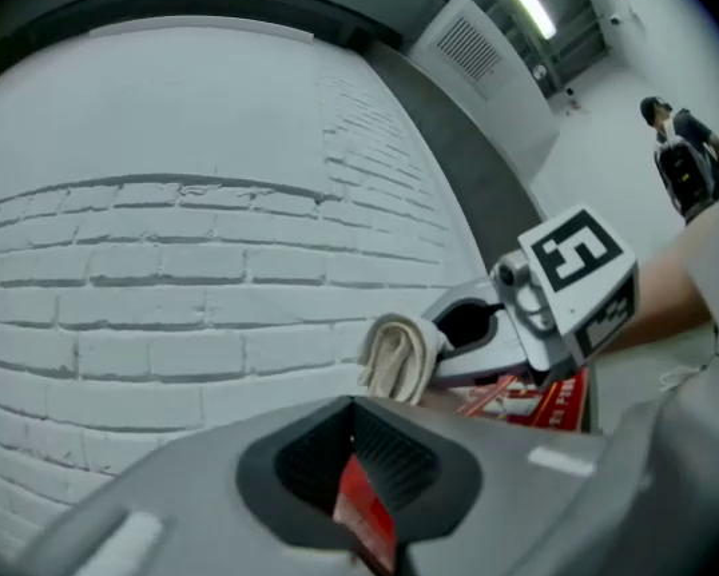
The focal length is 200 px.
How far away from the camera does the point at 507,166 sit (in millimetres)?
472

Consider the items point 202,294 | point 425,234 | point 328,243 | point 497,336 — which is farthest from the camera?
point 425,234

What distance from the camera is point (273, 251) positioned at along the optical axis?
0.290 meters

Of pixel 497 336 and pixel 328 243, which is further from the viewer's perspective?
pixel 328 243

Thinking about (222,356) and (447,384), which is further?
(222,356)

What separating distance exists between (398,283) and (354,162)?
337 millimetres

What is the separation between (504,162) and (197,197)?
0.754 meters

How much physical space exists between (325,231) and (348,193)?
131mm

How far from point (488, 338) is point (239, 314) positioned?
0.276 m

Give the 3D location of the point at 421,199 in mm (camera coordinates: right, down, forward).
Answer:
(187, -263, 570)

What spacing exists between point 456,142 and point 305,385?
857 millimetres

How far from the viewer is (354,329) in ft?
1.042

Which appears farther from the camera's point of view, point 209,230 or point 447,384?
point 209,230

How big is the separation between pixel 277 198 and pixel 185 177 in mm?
169

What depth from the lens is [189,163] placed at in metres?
0.255

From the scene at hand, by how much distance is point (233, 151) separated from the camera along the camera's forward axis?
306 millimetres

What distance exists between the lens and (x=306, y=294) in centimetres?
29.6

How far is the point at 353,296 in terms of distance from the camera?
33.7cm

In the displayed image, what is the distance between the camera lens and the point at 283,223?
31.6 cm

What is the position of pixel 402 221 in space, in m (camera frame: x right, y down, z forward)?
(0.107, -0.164, 0.482)

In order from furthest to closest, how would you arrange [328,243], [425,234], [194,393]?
[425,234], [328,243], [194,393]

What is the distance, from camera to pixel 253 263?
10.57 inches

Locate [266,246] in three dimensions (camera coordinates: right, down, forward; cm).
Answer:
(-14.2, -6.5, 28.7)
